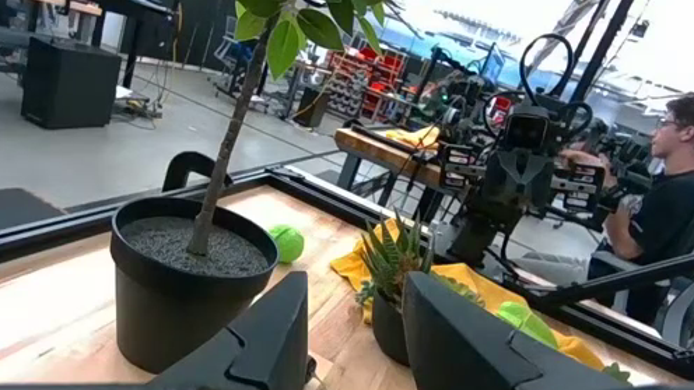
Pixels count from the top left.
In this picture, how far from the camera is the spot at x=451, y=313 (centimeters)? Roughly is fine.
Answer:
Estimated at 8 centimeters.
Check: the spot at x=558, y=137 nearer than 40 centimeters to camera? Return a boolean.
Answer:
False
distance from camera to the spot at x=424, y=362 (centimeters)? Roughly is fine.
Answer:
About 9 centimeters from the camera.
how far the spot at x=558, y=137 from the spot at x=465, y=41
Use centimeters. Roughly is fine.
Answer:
I'd say 404 centimeters.
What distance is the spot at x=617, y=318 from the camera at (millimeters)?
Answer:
I'd estimate 780 millimeters.
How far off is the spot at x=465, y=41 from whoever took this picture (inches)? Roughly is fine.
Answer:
I'd say 170 inches.
